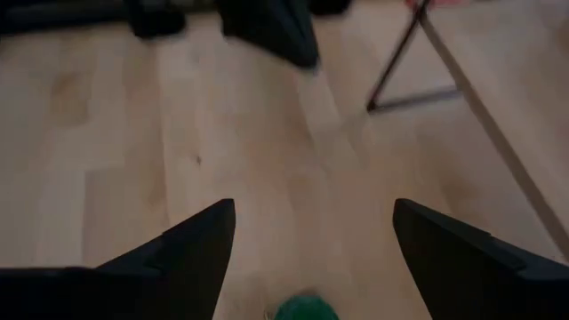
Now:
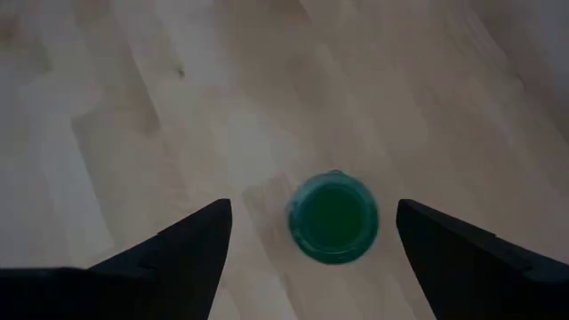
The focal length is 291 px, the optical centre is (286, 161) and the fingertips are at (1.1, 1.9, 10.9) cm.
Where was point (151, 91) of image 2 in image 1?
[168, 166]
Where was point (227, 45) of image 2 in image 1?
[243, 149]
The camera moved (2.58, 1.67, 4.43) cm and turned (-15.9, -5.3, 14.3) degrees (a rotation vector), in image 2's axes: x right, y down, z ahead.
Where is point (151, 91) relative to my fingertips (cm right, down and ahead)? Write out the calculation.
Match in image 1: (168, 166)
Lens distortion: small
Corrected for the turn = (168, 166) rotated by (15.9, 5.3, -14.3) degrees = (191, 111)
Parallax in x = 191 - 151 = 40 px
Pixels from centre = 191 - 286 = -95 px
Depth = (focal length * move right - pixels from centre * move ahead) / parallax = (291 * 2.58 - (-95) * 4.43) / 40 = (750.78 - (-420.85)) / 40 = 1171.63 / 40 = 29.3 cm
Right of the camera: about -13.7 cm
Down from the camera: about -7.1 cm
From the fingertips = (right, down, depth) - fingertips = (-13.7, -7.1, 29.3) - (1.1, 1.9, 10.9) = (-14.8, -9.0, 18.4) cm
Would closing now pinch that exact spot? no
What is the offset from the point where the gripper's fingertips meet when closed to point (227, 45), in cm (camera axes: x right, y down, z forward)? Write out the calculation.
Match in image 1: (243, 149)
Lens distortion: small
Corrected for the turn = (243, 149) rotated by (15.9, 5.3, -14.3) degrees = (257, 75)
Parallax in x = 257 - 227 = 30 px
Pixels from centre = 257 - 286 = -29 px
Depth = (focal length * move right - pixels from centre * move ahead) / parallax = (291 * 2.58 - (-29) * 4.43) / 30 = (750.78 - (-128.47)) / 30 = 879.25 / 30 = 29.3 cm
Right of the camera: about -6.1 cm
Down from the camera: about -11.7 cm
From the fingertips = (right, down, depth) - fingertips = (-6.1, -11.7, 29.3) - (1.1, 1.9, 10.9) = (-7.2, -13.6, 18.4) cm
Would closing now pinch that exact spot? no
